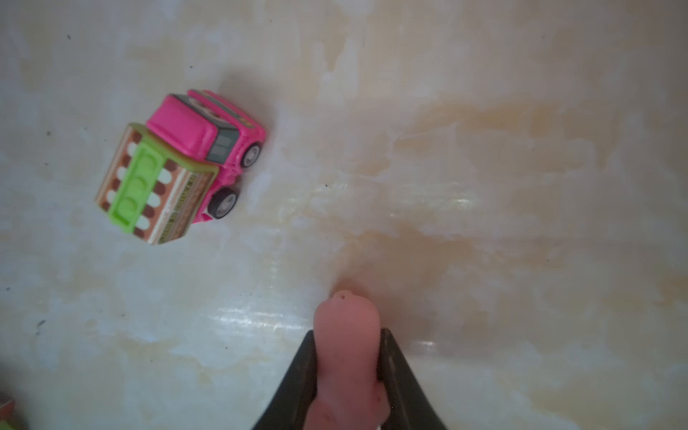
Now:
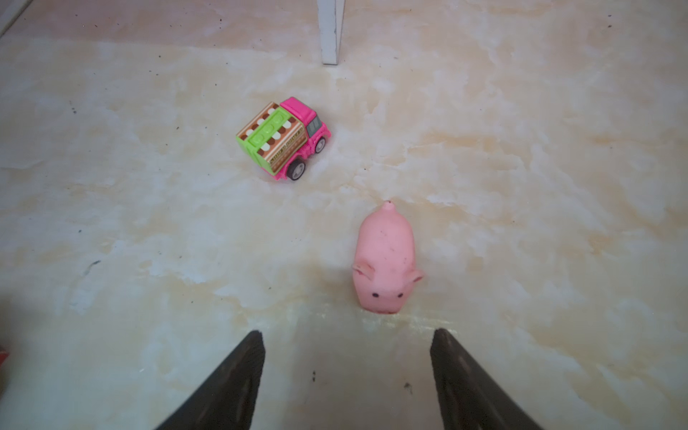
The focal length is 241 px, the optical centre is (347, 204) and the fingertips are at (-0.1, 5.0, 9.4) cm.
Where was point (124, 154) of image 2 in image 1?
[3, 183]
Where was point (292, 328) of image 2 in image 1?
[258, 386]
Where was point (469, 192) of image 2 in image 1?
[488, 215]
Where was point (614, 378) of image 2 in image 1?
out of view
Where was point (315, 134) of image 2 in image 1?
[233, 152]
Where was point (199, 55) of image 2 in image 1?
out of view
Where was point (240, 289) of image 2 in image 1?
[195, 349]
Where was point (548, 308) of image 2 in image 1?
[562, 372]
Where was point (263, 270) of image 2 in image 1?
[215, 328]
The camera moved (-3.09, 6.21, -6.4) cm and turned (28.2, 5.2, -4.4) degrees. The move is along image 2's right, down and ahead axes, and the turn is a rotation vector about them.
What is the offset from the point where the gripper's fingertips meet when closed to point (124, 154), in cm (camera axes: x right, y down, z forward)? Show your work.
Match in image 1: (3, 183)
Lens distortion: small
Without the rotation = (3, 183) rotated by (-28.2, -5.2, 4.4) degrees = (-99, 279)
Disparity in x = -99 - 124 = -223 px
Pixels from centre = -99 - 347 = -446 px
Depth = (focal length * move right - pixels from centre * move ahead) / disparity = (241 * (-3.09) - (-446) * (-6.4)) / (-223) = (-744.69 - 2854.4) / (-223) = -3599.09 / (-223) = 16.1 cm
Right of the camera ≈ -15.0 cm
Down from the camera ≈ -3.1 cm
From the fingertips = (right, down, depth) - fingertips = (-15.0, -3.1, 16.1) - (-0.1, 5.0, 9.4) = (-14.9, -8.1, 6.7) cm
Between the fingers? no
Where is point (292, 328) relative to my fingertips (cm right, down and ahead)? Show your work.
Match in image 1: (258, 386)
Lens distortion: small
Without the rotation = (258, 386) rotated by (-28.2, -5.2, 4.4) degrees = (97, 739)
Disparity in y = 739 - 328 = 411 px
Pixels from centre = 739 - 204 = 535 px
Depth = (focal length * move down - pixels from centre * move ahead) / disparity = (241 * 6.21 - 535 * (-6.4)) / 411 = (1496.61 - (-3424)) / 411 = 4920.61 / 411 = 12.0 cm
Right of the camera ≈ -2.7 cm
Down from the camera ≈ 5.8 cm
From the fingertips = (right, down, depth) - fingertips = (-2.7, 5.8, 12.0) - (-0.1, 5.0, 9.4) = (-2.6, 0.8, 2.6) cm
Between the fingers? no
